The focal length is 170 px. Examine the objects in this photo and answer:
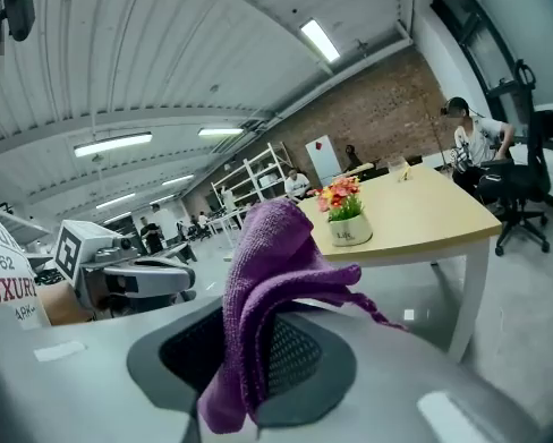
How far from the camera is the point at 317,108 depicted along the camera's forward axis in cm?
376.1

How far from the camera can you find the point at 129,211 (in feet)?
13.449

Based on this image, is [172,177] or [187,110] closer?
[187,110]

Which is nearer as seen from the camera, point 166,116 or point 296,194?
point 166,116

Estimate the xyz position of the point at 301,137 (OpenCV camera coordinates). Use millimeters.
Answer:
(723, -2206, 4286)

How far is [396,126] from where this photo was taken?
9.999ft

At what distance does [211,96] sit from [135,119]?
1.417m

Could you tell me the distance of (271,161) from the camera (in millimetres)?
4802

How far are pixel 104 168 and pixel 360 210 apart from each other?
15.356ft

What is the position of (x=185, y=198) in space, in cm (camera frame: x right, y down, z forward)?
(-303.2, -75.5, 516.2)

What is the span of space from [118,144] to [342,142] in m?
4.488

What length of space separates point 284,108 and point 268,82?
4.347 feet

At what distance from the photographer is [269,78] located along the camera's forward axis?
9.030ft

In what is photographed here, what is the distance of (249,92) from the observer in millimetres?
2965

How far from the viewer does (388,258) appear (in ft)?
1.399

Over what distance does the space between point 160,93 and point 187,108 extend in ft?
2.370

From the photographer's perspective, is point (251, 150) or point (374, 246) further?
point (251, 150)

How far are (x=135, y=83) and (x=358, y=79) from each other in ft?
13.795

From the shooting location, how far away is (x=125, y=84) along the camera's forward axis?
122.0 cm

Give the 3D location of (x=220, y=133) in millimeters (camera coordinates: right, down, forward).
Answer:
(-1195, -1967, 3367)

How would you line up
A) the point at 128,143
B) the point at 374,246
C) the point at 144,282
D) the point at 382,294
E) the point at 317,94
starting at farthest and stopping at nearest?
the point at 317,94 → the point at 128,143 → the point at 382,294 → the point at 374,246 → the point at 144,282

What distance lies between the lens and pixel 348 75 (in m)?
2.914

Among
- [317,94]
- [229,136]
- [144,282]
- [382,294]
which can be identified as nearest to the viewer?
[144,282]
